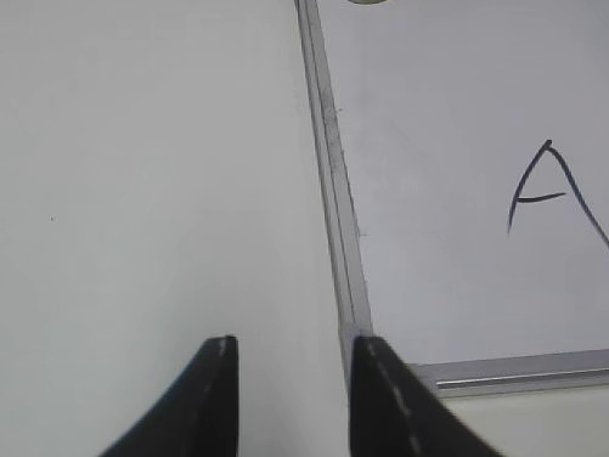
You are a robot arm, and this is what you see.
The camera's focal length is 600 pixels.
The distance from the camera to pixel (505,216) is 41 cm.
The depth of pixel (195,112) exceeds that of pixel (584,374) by 16 cm.
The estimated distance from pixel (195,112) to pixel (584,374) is 34 cm.
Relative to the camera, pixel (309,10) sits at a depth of 57 cm.
